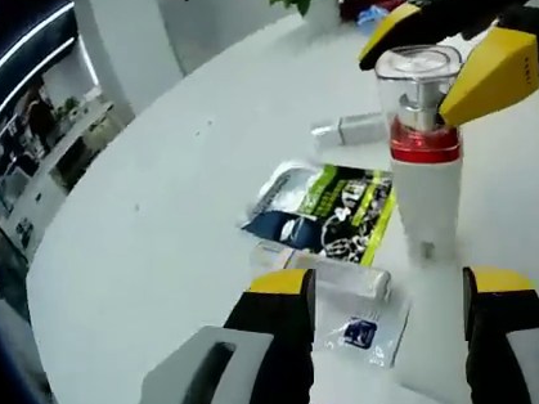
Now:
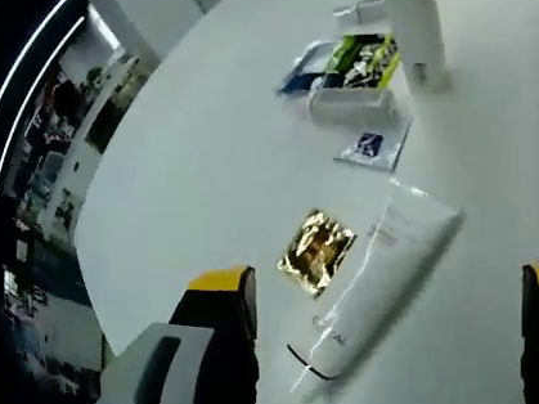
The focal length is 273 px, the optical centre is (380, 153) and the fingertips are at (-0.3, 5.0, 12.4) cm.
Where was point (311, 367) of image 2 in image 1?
out of view
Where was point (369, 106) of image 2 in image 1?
[363, 295]
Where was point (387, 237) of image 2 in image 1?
out of view
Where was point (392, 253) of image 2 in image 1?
out of view
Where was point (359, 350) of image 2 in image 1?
out of view
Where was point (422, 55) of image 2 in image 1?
[432, 235]
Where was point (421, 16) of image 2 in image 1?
[442, 198]
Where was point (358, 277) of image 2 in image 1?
out of view
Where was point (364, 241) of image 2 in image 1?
out of view
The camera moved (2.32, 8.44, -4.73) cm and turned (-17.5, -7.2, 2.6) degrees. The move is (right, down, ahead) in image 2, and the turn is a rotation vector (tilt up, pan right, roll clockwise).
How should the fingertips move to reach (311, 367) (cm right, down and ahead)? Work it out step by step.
Same point in image 1: out of view, so can't triangulate
Depth ≈ 13.7 cm
Right of the camera ≈ -4.6 cm
Down from the camera ≈ 14.3 cm
From the fingertips = (right, down, depth) - fingertips = (-4.6, 14.3, 13.7) - (-0.3, 5.0, 12.4) = (-4.3, 9.3, 1.3) cm
Between the fingers? no
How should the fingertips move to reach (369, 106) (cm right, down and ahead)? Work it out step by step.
Same point in image 1: (363, 295)
Lens distortion: too large to triangulate
Depth ≈ 24.3 cm
Right of the camera = (x - centre x) × depth / focal length = (369 - 380) × 24.3 / 273 = -1.0 cm
Down from the camera = (y - centre y) × depth / focal length = (106 - 153) × 24.3 / 273 = -4.2 cm
From the fingertips = (right, down, depth) - fingertips = (-1.0, -4.2, 24.3) - (-0.3, 5.0, 12.4) = (-0.7, -9.2, 11.9) cm
Between the fingers? no
